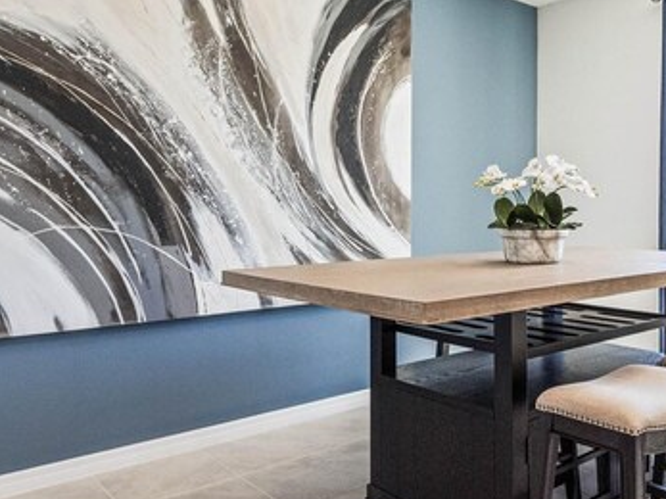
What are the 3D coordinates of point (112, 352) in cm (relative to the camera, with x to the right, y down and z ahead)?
(-89, 42, 288)

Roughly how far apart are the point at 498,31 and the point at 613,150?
1.13 m

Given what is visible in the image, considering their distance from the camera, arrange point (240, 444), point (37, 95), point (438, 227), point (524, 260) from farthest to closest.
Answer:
point (438, 227) > point (240, 444) > point (37, 95) > point (524, 260)

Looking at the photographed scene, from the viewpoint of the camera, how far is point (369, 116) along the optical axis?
3504 millimetres

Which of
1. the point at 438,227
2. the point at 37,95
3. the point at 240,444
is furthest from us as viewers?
the point at 438,227

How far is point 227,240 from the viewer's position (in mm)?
3078

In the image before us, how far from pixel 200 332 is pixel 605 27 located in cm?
312

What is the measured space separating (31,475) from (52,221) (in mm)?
977

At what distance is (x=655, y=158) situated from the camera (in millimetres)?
3674

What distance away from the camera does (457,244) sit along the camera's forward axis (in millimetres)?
4096

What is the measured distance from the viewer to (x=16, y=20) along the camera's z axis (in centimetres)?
256

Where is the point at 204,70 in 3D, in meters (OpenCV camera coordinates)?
(-0.56, -0.81, 2.97)

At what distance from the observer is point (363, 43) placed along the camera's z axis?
136 inches

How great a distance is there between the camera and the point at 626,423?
139 cm

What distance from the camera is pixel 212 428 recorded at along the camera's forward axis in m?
3.14

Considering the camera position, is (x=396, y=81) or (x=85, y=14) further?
(x=396, y=81)

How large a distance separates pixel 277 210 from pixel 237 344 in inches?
26.5

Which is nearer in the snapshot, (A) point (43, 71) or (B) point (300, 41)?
(A) point (43, 71)

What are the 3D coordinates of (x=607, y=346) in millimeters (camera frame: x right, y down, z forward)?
(1154, 410, 2557)

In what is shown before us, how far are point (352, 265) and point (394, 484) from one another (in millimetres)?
751

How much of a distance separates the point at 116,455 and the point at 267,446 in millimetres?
623

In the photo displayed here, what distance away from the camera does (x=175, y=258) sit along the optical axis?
2.95 m

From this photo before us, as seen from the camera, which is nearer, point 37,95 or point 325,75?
point 37,95
